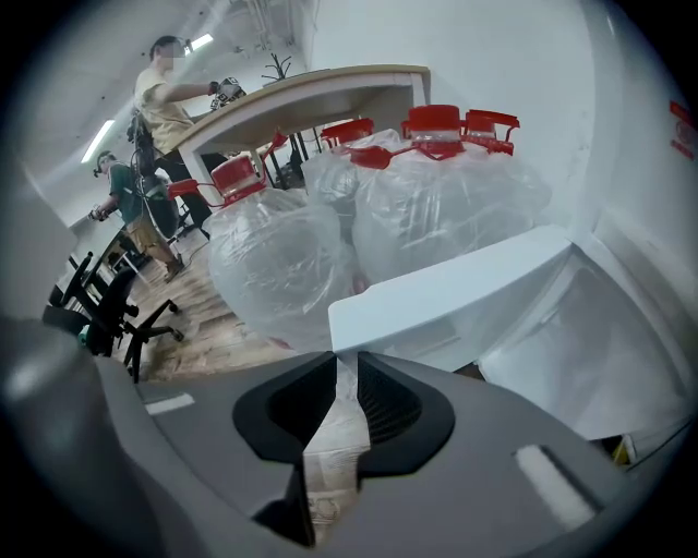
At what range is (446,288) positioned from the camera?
0.11 metres

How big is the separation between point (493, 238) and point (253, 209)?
292 millimetres

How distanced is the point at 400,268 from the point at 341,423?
415 mm

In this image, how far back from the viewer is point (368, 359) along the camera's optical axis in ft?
0.30

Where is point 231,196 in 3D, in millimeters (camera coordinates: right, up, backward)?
(-168, 112, -194)

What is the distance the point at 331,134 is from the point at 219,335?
842mm

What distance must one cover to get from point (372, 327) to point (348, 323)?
17 millimetres

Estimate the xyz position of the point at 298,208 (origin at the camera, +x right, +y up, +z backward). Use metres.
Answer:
(-0.071, 0.093, -0.217)

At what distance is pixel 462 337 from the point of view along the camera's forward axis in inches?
4.48

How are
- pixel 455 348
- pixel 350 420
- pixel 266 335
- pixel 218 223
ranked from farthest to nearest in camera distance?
pixel 350 420, pixel 266 335, pixel 218 223, pixel 455 348

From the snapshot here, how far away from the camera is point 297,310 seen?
0.22 m

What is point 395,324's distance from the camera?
0.333 feet

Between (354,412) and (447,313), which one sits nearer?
(447,313)

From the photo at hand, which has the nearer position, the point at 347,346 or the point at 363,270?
the point at 347,346

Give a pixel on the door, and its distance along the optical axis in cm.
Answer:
(458, 289), 10.4 cm

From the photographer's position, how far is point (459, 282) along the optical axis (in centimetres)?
10.6

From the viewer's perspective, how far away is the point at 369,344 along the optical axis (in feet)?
0.33

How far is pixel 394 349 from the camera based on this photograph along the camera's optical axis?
105 mm
